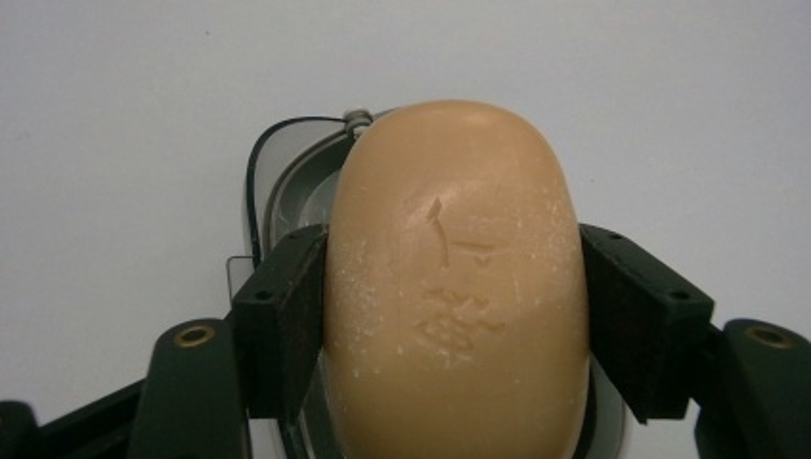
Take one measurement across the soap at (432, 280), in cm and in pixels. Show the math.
True size ≈ 5.1 cm
Endpoints: (326, 280), (584, 280)
Apparent size = 584 − 326 = 258 px
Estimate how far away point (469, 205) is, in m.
0.079
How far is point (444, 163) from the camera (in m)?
0.083
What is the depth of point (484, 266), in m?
0.075
